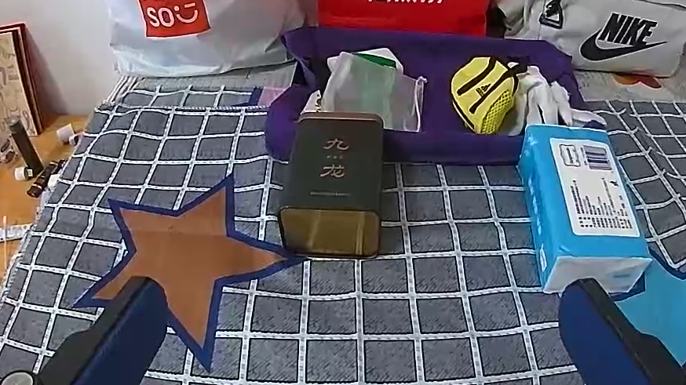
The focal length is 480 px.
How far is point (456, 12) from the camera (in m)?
0.61
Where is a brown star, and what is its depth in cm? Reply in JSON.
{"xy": [184, 256], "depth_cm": 38.8}
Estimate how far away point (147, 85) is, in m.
0.58
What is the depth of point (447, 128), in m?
0.52
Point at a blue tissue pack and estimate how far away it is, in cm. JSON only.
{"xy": [584, 205], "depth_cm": 36.9}
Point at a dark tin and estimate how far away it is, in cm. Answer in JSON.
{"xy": [334, 183], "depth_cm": 37.8}
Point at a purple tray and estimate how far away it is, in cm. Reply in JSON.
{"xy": [293, 118], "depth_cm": 46.9}
